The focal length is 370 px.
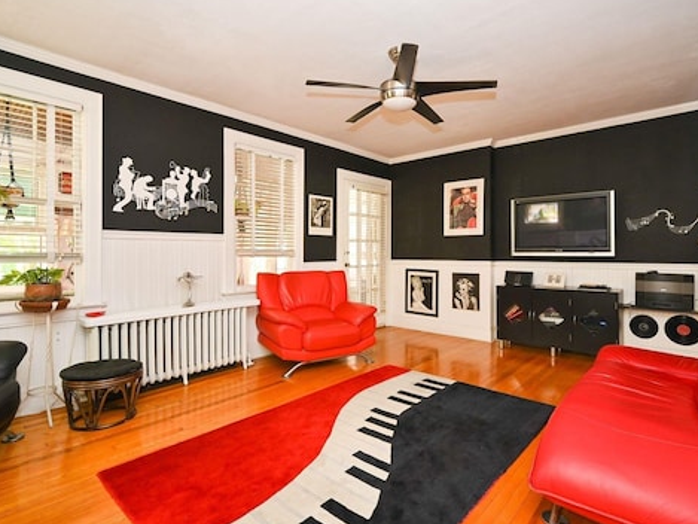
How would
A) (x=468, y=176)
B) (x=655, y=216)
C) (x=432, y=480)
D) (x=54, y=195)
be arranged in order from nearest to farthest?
(x=432, y=480) < (x=54, y=195) < (x=655, y=216) < (x=468, y=176)

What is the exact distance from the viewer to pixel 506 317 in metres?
4.62

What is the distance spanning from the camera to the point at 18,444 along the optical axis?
2.64 m

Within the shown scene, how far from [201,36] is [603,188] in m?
4.50

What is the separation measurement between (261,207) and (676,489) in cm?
415

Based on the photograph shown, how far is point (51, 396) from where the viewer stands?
316 centimetres

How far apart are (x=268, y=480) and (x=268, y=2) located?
2.83 meters

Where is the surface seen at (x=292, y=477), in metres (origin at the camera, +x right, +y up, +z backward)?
(-0.31, -1.20, -2.18)

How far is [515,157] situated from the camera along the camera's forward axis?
197 inches

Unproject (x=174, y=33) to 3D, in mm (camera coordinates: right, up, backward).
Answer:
(-1231, 1640, -2700)

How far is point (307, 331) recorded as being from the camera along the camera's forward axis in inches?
148

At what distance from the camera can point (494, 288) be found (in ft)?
17.0

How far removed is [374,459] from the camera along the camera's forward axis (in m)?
2.31

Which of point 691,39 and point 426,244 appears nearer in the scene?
point 691,39

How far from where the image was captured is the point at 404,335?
5.54 meters

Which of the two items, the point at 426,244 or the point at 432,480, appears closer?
the point at 432,480

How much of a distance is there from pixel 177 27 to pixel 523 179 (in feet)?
14.1

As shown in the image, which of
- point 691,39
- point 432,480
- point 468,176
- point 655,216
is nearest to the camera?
point 432,480

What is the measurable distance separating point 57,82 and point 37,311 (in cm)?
184

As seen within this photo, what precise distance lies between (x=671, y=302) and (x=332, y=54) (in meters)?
4.13

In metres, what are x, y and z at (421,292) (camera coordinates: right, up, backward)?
(1.18, -0.47, -5.86)

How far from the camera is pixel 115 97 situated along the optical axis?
11.3 feet
